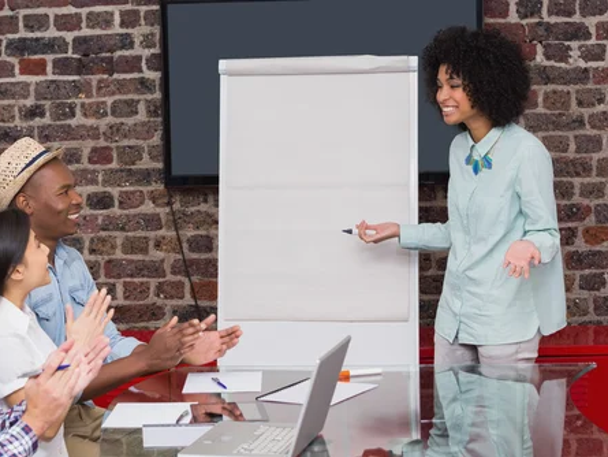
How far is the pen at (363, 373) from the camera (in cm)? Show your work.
Edge pixels: (339, 375), (381, 373)
Physical size parallel to the image plane ≈ 12.3 cm
Size in pixels = √((381 - 339)² + (375 - 373)²) = 42 px
Focal length ≈ 1030 px
Distance from the camera = focal length · physical size / size in pixels = 1030 · 12.3 / 42 = 301.6 cm
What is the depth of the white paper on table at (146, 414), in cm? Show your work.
Edge pixels: (108, 413), (189, 412)
Physical size parallel to the image plane ≈ 19.5 cm
Size in pixels = √((189 - 108)² + (413 - 412)²) = 81 px
Distance from the camera = focal length · physical size / size in pixels = 1030 · 19.5 / 81 = 248.0 cm
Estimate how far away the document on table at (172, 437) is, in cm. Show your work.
Edge pixels: (141, 430), (212, 427)
Physical size parallel to the image plane ≈ 15.6 cm
Size in pixels = √((212 - 141)² + (430 - 427)²) = 71 px
Distance from the camera = focal length · physical size / size in pixels = 1030 · 15.6 / 71 = 226.3 cm
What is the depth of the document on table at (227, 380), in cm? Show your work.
Edge pixels: (184, 383), (262, 381)
Physical size parallel to the image plane ≈ 21.6 cm
Size in pixels = √((262 - 184)² + (383 - 381)²) = 78 px
Distance from the camera = focal length · physical size / size in pixels = 1030 · 21.6 / 78 = 285.2 cm
